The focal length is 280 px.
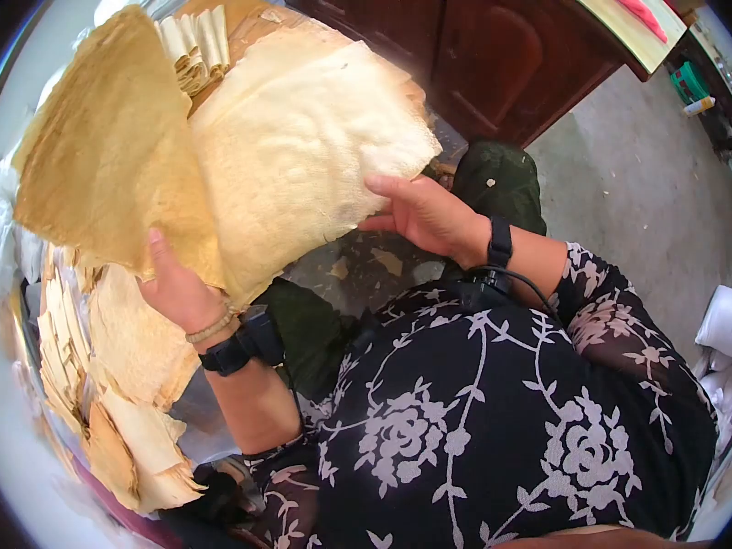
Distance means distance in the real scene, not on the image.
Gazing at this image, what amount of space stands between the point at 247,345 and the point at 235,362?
2.6 cm

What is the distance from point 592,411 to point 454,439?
0.104m

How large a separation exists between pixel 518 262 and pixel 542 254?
0.122 ft

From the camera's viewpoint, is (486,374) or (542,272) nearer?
(486,374)

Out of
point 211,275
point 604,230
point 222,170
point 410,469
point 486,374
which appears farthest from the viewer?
point 604,230

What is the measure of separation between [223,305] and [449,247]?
26.3cm

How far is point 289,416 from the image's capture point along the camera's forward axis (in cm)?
31.2

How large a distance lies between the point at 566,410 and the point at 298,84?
1.590 feet

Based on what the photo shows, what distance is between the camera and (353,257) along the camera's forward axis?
2.925 ft

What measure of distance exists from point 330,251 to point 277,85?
58.2 centimetres

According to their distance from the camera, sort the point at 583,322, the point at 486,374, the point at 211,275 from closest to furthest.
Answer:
the point at 486,374 → the point at 583,322 → the point at 211,275

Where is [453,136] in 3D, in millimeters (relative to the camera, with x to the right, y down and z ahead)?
(266, -427, 762)

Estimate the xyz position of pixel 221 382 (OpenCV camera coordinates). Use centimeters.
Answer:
(-16.7, 12.4, 27.6)

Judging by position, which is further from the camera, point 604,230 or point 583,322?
point 604,230

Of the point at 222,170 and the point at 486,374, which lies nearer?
the point at 486,374

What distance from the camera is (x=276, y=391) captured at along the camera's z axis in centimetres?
31.3

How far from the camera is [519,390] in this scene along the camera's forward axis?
6.85 inches

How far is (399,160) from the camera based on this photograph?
0.303m

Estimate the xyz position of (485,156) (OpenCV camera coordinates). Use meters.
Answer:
(0.170, -0.170, 0.352)

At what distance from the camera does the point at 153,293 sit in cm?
23.2

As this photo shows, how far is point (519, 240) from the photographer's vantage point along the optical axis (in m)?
0.272

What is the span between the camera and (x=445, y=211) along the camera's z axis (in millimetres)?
277

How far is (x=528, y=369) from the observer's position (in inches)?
7.24
